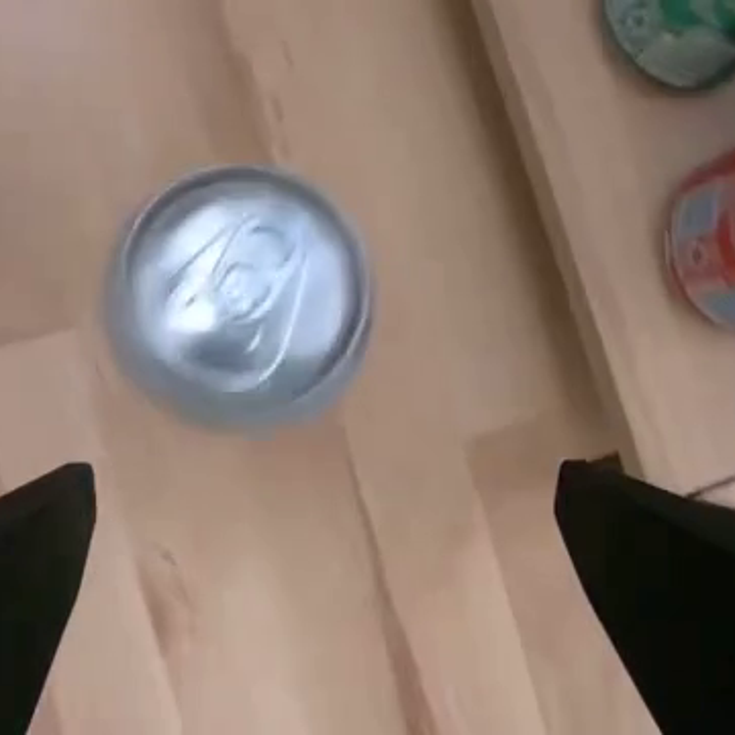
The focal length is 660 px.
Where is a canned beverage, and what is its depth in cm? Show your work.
Position in the image: (241, 278)
Opposite edges: (238, 168), (238, 425)
Size in the image = 425 - 168 = 257 px
Physical size ≈ 5.6 cm
Depth = focal length * physical size / size in the image = 660 * 5.6 / 257 = 14.4 cm
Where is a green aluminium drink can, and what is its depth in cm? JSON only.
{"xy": [691, 39], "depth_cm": 20.1}
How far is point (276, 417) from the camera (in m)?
0.145
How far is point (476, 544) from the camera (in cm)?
26.4
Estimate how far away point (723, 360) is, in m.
0.227
